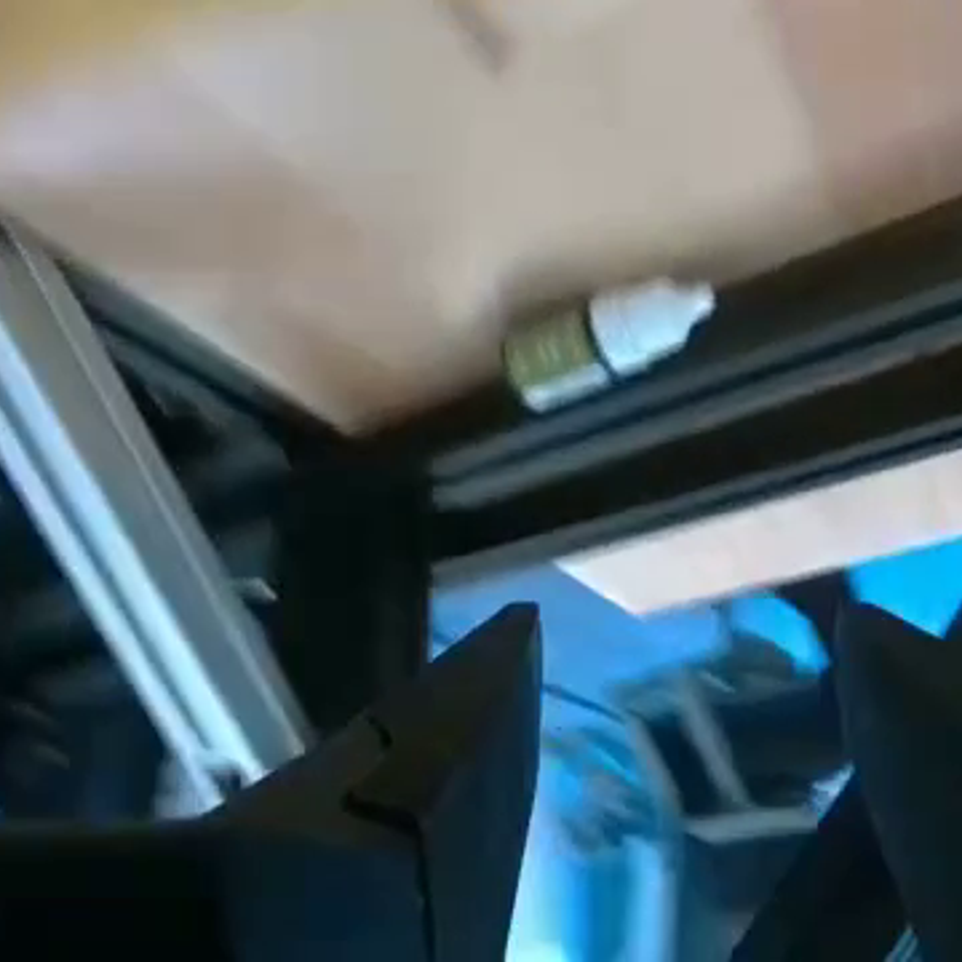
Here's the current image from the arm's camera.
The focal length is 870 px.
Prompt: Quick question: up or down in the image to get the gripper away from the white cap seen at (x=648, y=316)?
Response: down

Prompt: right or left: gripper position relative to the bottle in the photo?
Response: right

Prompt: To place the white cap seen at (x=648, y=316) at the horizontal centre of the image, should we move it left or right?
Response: left

